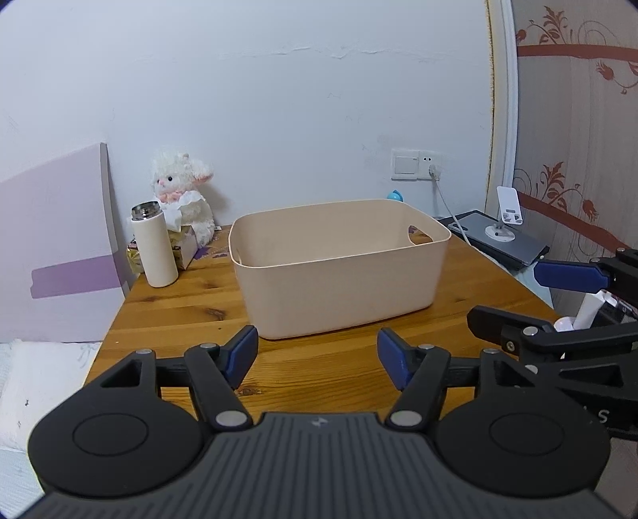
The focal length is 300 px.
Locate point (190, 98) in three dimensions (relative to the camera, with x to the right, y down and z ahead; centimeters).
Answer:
(-32.5, -39.9, 61.4)

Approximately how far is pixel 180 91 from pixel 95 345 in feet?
2.46

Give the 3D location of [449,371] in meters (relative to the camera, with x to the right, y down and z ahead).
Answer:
(0.042, 0.037, 0.086)

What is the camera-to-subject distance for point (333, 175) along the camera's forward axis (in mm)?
796

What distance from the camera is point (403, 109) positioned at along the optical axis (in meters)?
0.75

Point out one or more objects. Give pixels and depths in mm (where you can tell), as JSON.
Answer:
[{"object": "purple board", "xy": [56, 255]}, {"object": "beige plastic bin", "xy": [339, 275], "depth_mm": 338}, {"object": "white thermos", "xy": [153, 245], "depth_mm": 470}, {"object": "white plush lamb", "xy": [181, 196], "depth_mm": 612}, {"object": "phone stand", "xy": [504, 235], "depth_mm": 755}, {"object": "wooden table", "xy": [179, 303], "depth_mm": 461}]

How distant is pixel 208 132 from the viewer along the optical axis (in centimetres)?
66.7

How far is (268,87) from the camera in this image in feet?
2.14

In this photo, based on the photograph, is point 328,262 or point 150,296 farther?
point 150,296

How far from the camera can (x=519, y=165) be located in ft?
2.68

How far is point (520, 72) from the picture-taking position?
67.4cm

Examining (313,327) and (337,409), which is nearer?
(337,409)

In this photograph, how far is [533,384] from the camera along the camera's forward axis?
2.61 inches

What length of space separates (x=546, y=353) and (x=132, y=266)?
665mm

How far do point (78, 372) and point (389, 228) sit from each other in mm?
878

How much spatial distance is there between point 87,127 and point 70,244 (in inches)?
12.47

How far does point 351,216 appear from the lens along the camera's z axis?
53.4 cm

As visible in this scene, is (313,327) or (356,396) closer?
(356,396)
